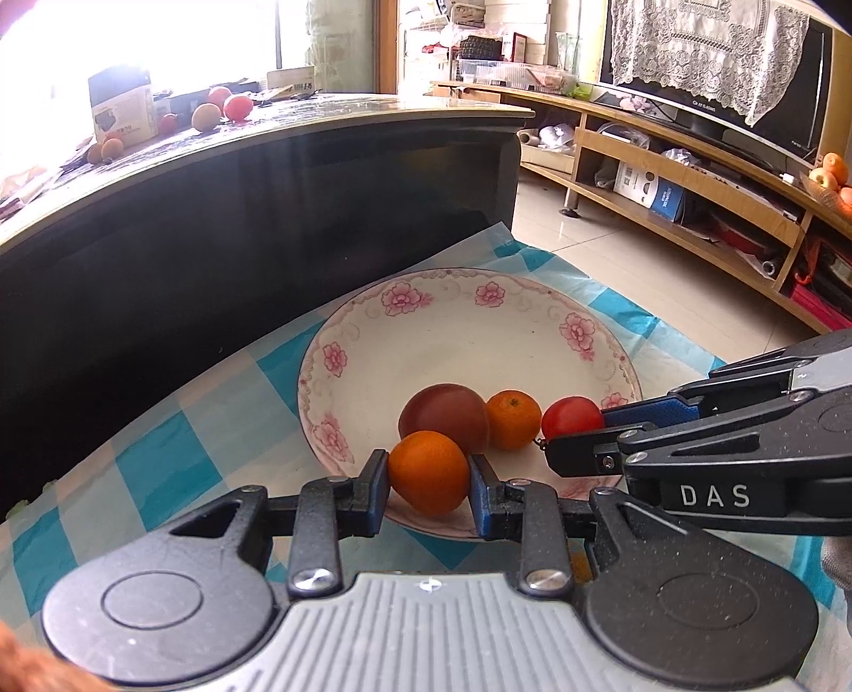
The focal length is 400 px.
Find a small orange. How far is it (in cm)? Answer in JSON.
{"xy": [514, 419], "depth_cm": 18.7}
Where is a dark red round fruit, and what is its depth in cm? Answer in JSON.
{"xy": [445, 414], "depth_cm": 17.0}
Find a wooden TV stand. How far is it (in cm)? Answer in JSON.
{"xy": [693, 176], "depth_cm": 74.4}
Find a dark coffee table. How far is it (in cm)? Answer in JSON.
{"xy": [267, 176], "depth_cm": 19.4}
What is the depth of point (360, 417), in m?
0.205
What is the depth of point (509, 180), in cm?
31.8
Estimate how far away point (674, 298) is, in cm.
84.5
